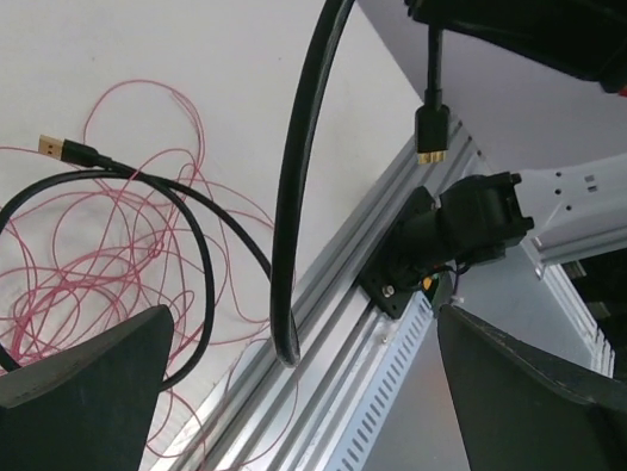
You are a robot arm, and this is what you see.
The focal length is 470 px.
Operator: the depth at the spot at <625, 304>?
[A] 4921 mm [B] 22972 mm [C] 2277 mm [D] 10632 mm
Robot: C
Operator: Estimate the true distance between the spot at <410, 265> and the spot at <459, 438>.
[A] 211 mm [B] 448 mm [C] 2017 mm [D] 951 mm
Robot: A
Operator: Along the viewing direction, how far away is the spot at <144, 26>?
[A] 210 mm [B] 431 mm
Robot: B
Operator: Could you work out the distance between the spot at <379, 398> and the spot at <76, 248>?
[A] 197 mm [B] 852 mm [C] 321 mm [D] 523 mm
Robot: C
